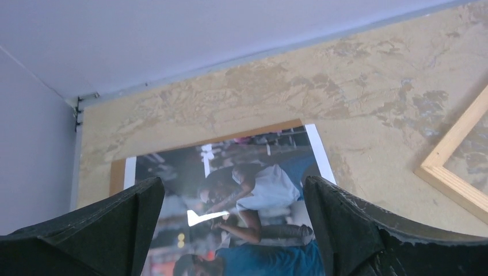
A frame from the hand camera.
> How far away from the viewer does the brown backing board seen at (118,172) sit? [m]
0.373 m
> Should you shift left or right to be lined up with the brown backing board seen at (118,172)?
Left
